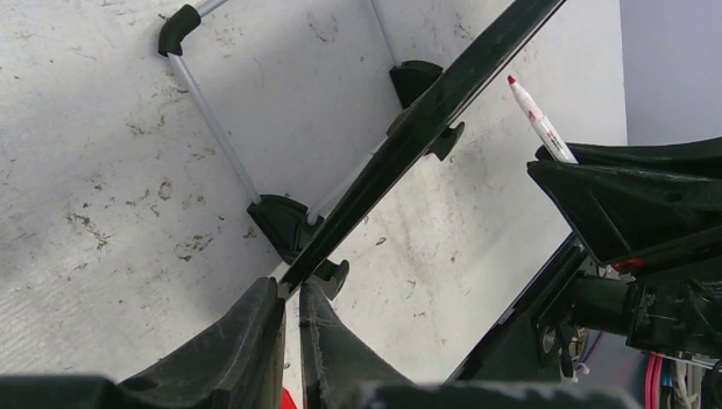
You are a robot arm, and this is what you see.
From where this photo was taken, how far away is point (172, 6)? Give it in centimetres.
I'd say 23.2 centimetres.

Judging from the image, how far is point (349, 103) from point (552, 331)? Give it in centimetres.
My estimate is 39.0 centimetres.

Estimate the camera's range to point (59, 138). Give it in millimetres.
Approximately 198 millimetres.

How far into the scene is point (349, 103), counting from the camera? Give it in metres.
Point (349, 103) sits about 0.325 metres away.

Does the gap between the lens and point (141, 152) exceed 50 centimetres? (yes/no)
no

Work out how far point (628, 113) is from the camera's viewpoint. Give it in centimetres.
Depth: 78.7 centimetres.

